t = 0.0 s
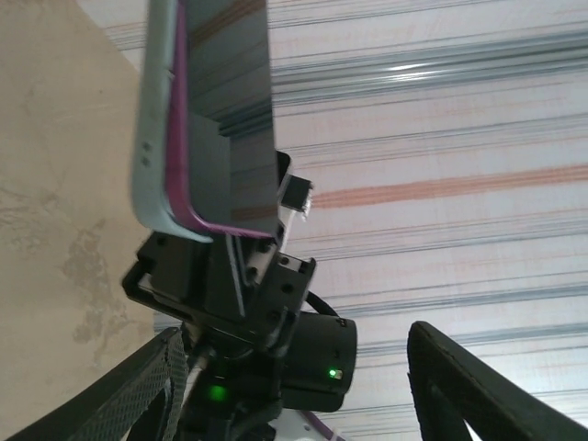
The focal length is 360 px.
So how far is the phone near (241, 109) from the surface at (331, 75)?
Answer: About 26.5 inches.
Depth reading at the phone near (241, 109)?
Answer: About 5.1 inches.
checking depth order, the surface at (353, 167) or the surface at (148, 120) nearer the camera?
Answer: The surface at (148, 120).
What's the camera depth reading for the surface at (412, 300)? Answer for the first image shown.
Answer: About 27.4 inches.
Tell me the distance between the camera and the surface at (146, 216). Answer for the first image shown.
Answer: About 4.3 inches.
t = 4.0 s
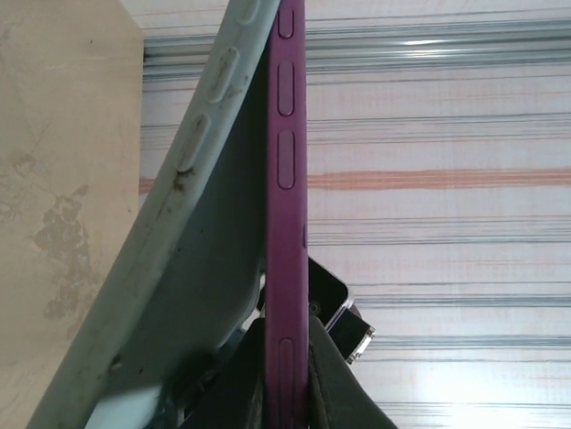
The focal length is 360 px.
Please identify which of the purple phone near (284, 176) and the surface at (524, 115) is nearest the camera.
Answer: The purple phone near (284, 176).
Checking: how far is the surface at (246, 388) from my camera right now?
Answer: About 2.5 inches.
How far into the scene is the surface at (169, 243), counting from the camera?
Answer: About 2.7 inches.
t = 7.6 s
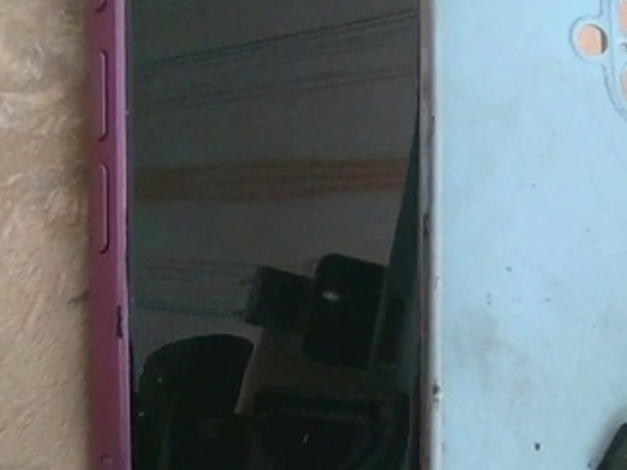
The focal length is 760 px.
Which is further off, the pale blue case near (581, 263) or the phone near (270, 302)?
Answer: The pale blue case.
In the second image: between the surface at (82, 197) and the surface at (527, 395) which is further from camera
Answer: The surface at (527, 395).
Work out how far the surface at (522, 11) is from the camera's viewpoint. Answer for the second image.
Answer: About 23.8 inches.
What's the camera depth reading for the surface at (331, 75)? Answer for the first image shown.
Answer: About 29.3 inches.
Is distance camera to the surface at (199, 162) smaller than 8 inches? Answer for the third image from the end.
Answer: Yep.
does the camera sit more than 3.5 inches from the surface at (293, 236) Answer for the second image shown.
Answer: Nope.
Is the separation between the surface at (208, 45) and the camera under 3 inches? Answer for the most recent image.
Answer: Nope.
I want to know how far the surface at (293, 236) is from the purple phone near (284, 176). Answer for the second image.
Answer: About 0.5 inches.
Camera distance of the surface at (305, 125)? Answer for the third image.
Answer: About 5.0 inches.
